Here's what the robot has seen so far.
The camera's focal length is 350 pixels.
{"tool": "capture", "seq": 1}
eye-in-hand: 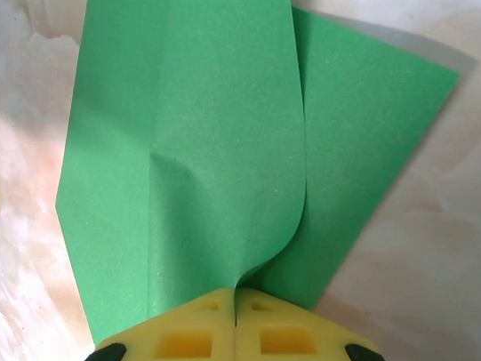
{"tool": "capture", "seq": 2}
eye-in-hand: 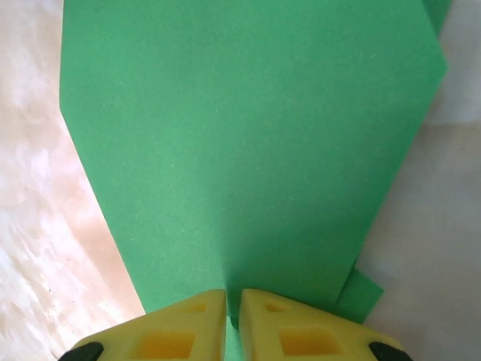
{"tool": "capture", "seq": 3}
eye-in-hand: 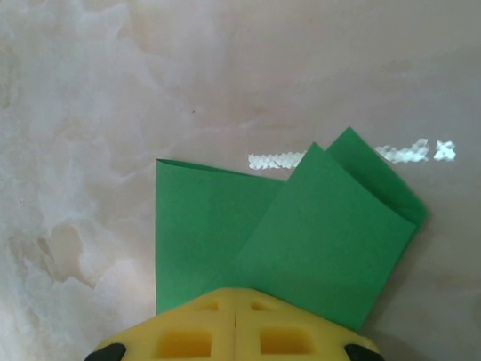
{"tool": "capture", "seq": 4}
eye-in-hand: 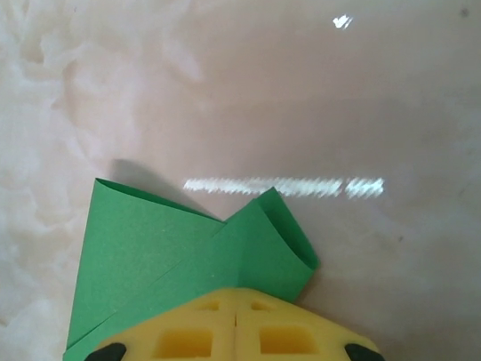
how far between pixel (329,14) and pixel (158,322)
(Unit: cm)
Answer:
7.8 centimetres.
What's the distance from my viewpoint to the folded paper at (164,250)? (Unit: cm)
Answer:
10.3 centimetres.
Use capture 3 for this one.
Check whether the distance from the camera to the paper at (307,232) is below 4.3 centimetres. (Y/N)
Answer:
N.
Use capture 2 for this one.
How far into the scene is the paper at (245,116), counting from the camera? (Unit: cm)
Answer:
7.6 centimetres.
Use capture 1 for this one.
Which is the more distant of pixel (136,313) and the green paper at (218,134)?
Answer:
Pixel (136,313).
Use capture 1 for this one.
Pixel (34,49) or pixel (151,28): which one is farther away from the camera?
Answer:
Pixel (34,49).
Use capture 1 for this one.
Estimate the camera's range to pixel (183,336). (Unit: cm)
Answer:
7.1 centimetres.
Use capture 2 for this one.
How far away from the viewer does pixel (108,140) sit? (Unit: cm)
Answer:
10.1 centimetres.
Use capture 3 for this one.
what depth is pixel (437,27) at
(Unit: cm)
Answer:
5.9 centimetres.
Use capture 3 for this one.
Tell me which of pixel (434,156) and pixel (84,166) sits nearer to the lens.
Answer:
Pixel (434,156).
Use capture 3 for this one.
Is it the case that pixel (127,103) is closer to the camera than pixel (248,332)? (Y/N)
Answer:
N.
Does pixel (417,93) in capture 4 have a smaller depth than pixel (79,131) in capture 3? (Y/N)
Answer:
Y.
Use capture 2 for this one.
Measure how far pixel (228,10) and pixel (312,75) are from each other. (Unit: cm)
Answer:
2.2 centimetres.
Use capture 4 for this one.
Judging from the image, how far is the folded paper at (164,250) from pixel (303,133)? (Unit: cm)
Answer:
5.3 centimetres.
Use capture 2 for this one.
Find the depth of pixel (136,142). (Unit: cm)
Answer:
9.5 centimetres.
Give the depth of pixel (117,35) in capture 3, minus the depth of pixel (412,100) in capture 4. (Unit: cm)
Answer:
3.3 centimetres.
